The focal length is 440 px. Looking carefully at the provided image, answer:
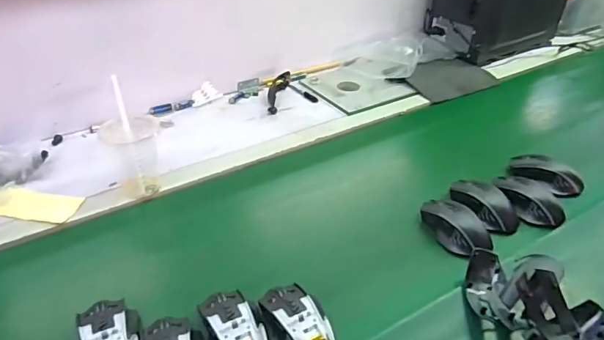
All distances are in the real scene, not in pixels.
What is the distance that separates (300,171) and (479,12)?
0.670 metres

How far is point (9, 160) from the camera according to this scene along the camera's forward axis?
0.762 metres

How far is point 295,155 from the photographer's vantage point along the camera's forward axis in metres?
0.863

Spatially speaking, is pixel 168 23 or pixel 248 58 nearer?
pixel 168 23

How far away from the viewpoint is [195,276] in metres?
0.771

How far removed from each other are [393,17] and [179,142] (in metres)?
0.723

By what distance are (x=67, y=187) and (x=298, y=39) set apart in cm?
65.8

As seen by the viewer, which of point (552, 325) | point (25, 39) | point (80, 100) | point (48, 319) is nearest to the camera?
point (552, 325)

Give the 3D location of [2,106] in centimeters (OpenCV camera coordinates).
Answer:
(-58.0, -12.3, 81.4)

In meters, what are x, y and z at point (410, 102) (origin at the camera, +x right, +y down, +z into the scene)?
(0.251, -0.160, 1.049)

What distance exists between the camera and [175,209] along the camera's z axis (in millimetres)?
777

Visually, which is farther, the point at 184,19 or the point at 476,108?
the point at 476,108

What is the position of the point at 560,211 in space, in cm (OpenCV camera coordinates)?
(40.8, 6.4, 73.8)

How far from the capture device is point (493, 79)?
1.160 meters

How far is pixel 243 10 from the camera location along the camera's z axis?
102.1cm

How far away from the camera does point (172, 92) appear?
101.7 centimetres

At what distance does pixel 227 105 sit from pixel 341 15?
1.323 ft

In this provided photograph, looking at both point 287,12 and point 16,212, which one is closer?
point 16,212

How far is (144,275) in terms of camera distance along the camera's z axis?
74.4 cm

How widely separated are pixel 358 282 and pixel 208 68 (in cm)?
60.9

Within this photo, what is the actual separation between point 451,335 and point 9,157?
0.772 m

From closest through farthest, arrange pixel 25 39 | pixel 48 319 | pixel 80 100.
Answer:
pixel 48 319 < pixel 25 39 < pixel 80 100

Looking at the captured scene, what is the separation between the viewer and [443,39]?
4.140 ft
